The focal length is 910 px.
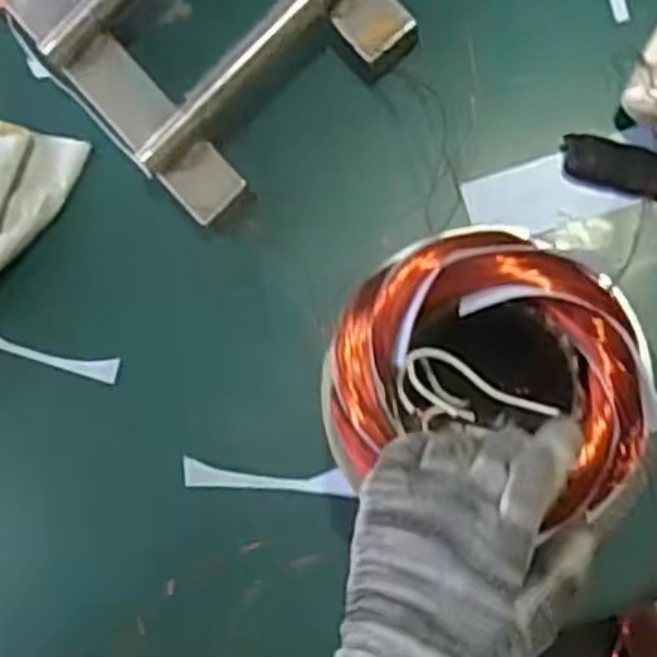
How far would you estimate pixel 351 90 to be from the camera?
586mm

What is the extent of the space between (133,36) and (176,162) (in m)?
0.099

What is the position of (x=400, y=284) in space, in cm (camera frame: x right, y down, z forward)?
(3.2, -1.8, 40.4)

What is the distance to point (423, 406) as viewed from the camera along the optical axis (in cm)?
41.3

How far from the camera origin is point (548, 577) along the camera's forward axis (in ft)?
1.195

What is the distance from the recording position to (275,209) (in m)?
0.591

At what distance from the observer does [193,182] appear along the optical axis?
1.885ft

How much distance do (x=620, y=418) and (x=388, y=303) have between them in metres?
0.111

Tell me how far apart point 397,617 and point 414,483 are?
0.054m

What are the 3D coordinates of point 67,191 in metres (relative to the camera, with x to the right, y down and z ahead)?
(-0.166, -0.085, 0.609)

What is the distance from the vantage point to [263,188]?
1.950 feet

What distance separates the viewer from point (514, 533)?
338mm

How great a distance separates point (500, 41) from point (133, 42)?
0.758 feet

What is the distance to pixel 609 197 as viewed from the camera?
54.9 cm

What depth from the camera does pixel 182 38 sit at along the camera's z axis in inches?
24.42

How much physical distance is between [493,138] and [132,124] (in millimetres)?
221

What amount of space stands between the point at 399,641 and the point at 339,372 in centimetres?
11.8

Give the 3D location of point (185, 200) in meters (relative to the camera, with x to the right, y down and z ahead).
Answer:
(-0.086, -0.075, 0.574)
